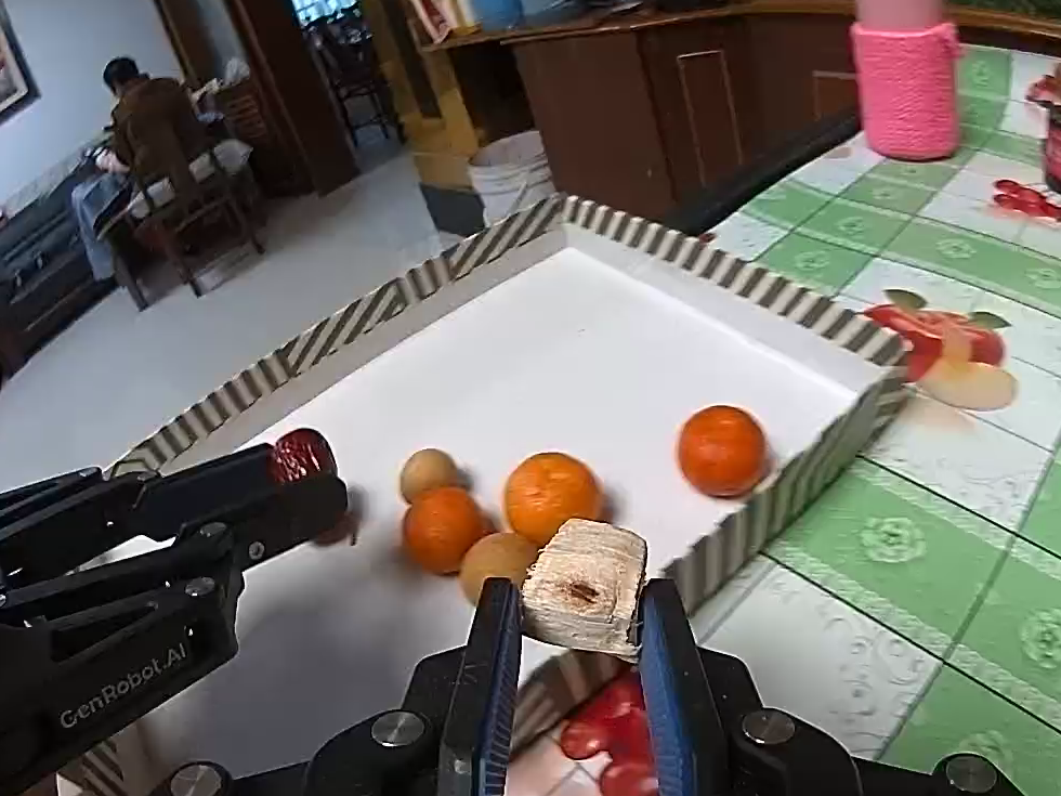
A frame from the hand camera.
the pale wood-like chunk located at (x=581, y=588) depth estimate: 11 cm
the pale wood-like chunk located at (x=581, y=588) measured width: 2 cm
